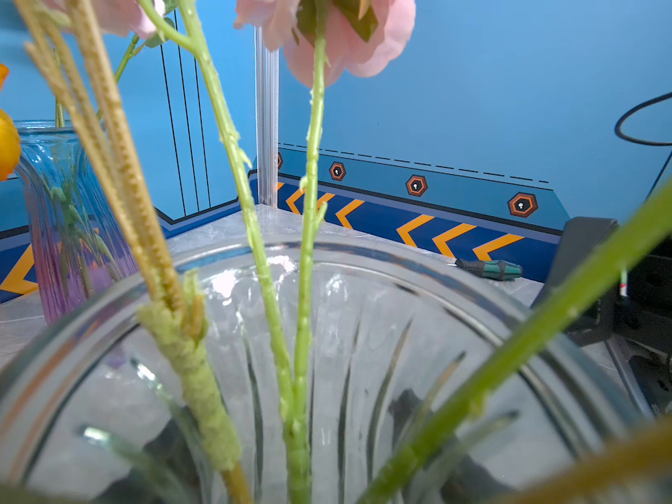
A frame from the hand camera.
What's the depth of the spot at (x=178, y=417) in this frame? Its depth is about 76 mm.
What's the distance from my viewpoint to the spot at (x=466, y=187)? About 614 mm from the camera.
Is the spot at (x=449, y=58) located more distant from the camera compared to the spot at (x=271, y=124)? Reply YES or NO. NO
